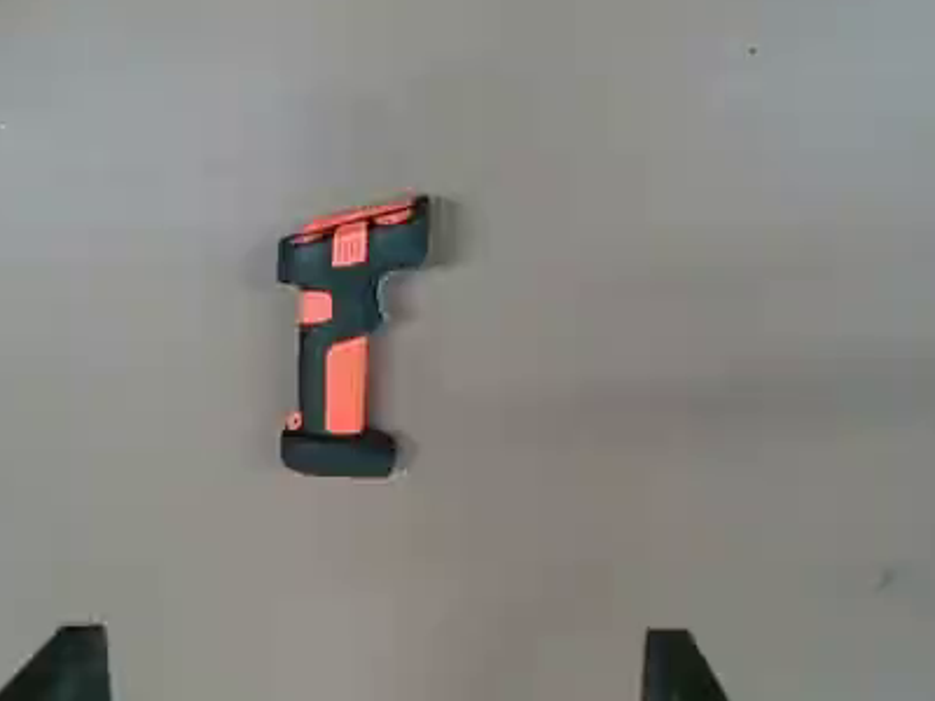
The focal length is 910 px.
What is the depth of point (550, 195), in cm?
61.5
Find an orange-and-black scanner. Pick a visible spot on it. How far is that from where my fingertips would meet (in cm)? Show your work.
Where the fingertips would meet: at (381, 643), depth ≈ 15.6 cm
Orange-and-black scanner: at (335, 260), depth ≈ 59.4 cm
Ahead = object depth - fingertip depth = 59.4 - 15.6 = 43.8 cm
Right of the fingertips ≈ -5.3 cm
Down from the fingertips ≈ -10.9 cm
Distance = √(ahead² + right² + down²) = √(43.8² + (-5.3)² + (-10.9)²) = 45.4 cm
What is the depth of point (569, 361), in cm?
63.5
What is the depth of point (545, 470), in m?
0.648
